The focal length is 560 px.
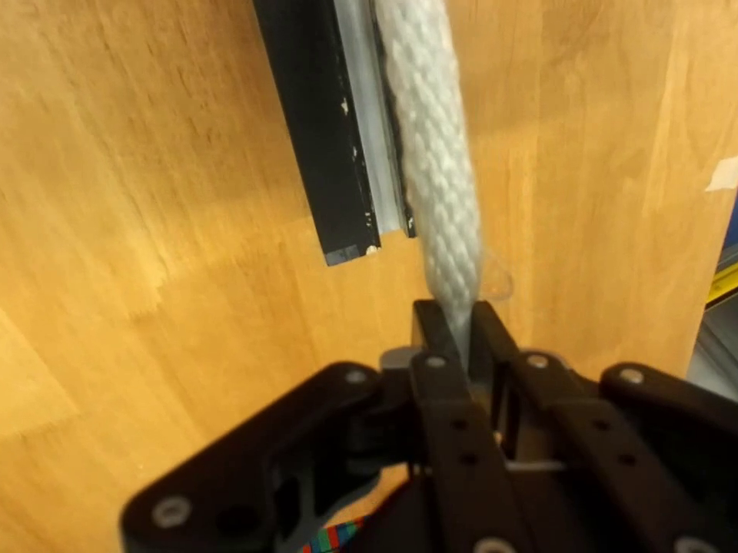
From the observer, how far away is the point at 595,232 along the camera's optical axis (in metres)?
0.376

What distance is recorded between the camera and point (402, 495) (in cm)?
9.0

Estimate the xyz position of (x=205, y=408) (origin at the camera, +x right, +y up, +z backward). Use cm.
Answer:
(-10.9, -8.9, -37.3)

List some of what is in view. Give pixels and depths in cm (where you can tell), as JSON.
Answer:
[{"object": "grey groove", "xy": [367, 115], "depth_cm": 22.7}, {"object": "rope", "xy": [433, 138]}]

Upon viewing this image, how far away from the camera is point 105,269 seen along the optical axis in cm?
29.7

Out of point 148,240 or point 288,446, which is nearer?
point 288,446

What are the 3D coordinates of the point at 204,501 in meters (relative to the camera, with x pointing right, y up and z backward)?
(-0.025, -0.034, -0.084)

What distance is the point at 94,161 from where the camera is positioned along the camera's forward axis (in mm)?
264

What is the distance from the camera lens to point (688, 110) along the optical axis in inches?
13.38

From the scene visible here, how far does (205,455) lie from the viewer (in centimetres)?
9.5

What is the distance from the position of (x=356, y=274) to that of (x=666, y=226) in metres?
0.219

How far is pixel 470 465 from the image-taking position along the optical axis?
0.087 meters

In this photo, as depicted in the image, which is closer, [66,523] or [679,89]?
[679,89]

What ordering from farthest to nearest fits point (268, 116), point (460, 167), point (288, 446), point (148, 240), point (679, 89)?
1. point (679, 89)
2. point (148, 240)
3. point (268, 116)
4. point (460, 167)
5. point (288, 446)

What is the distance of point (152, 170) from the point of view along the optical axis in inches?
10.78

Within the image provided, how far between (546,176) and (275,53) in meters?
0.194

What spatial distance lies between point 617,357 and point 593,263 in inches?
4.39

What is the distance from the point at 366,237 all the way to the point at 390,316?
12.1 centimetres
